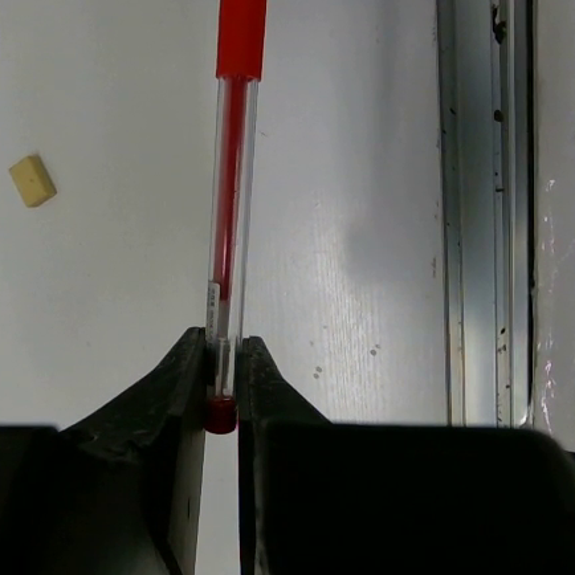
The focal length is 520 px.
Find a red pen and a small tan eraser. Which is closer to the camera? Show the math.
Red pen: pixel (237, 62), depth ≈ 11.3 cm
Small tan eraser: pixel (35, 184), depth ≈ 38.5 cm
Compare the depths: 11.3 < 38.5
Closer: red pen
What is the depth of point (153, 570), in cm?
7.6
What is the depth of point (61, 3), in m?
0.367
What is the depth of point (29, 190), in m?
0.388
